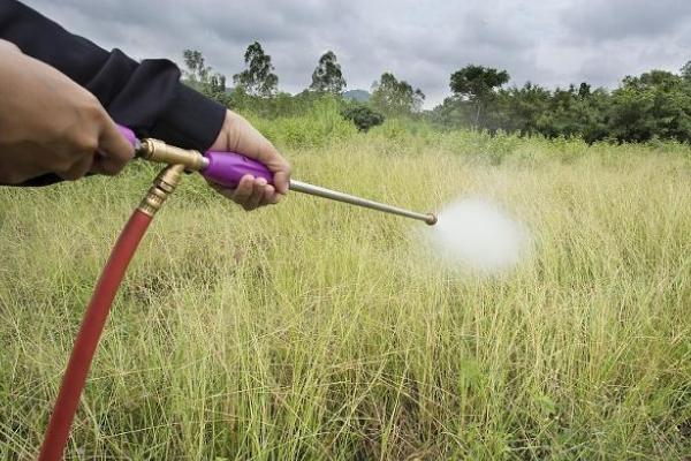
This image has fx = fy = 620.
Prompt: Less than 20cm between the lens and the spot at (9, 101)?
[A] Yes
[B] No
Response: [B]

Prompt: How far off is the brass connector at (171, 155) from whoever took this picture?
[A] 31.3cm
[B] 7.9cm
[C] 62.3cm
[D] 15.7cm
Response: [C]

Prompt: The spot at (67, 155) is how far from the camera?
[A] 55.0cm
[B] 91.8cm
Response: [A]

Prompt: is the camera less than 41cm away from the spot at (45, 95)
[A] No
[B] Yes
Response: [A]

Prompt: Looking at this photo, what's the depth of the spot at (92, 125)?
[A] 133.9cm
[B] 54.6cm
[C] 34.9cm
[D] 85.5cm
Response: [B]

